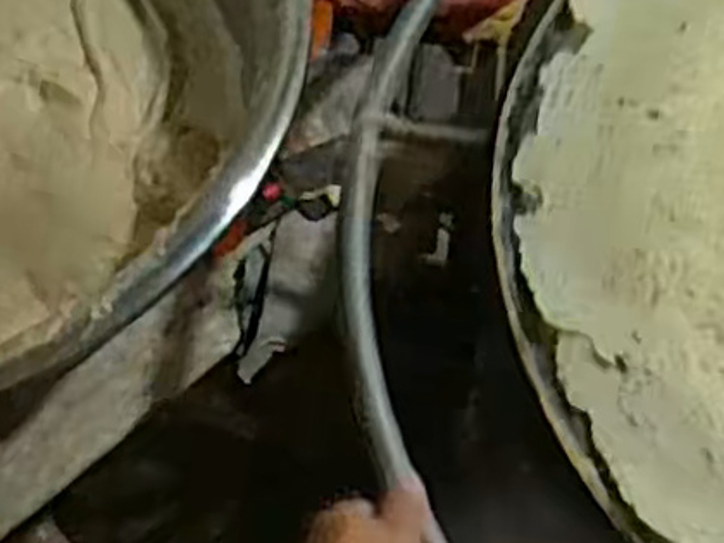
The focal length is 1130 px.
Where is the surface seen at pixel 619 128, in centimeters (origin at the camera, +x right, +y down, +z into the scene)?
(15.5, -8.6, 67.8)

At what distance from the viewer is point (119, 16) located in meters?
0.93

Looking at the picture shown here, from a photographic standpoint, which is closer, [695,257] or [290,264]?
[695,257]

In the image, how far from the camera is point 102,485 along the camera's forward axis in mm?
1373

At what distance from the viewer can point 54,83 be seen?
0.88 m

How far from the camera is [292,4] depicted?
773 mm

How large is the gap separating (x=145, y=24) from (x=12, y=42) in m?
0.11

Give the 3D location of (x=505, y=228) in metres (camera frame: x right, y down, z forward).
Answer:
(0.083, -0.025, 0.649)

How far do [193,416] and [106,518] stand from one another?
0.531ft

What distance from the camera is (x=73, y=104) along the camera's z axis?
0.87 metres

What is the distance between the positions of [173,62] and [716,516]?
55.2cm

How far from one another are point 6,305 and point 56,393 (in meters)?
0.08

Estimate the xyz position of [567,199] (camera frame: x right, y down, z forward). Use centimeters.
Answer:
(12.0, -4.2, 65.5)

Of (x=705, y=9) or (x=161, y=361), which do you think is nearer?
(x=705, y=9)

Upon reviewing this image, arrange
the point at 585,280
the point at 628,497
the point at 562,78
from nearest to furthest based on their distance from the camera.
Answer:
the point at 628,497 → the point at 585,280 → the point at 562,78

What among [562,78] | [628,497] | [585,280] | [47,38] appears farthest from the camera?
[47,38]

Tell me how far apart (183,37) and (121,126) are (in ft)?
0.33

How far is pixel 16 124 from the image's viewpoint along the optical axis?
33.85 inches

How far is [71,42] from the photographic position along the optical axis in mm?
910

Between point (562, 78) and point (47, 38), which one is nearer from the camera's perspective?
point (562, 78)

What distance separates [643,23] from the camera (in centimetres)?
71.3

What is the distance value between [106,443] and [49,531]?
224 millimetres

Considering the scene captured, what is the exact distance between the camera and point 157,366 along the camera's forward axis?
83.4 centimetres
